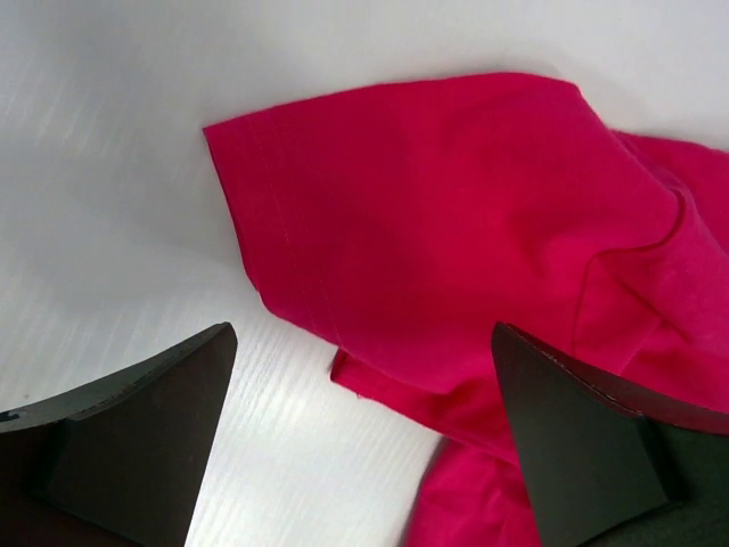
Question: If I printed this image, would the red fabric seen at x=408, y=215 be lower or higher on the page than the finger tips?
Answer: Higher.

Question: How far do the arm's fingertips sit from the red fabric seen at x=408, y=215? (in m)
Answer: 0.059 m.

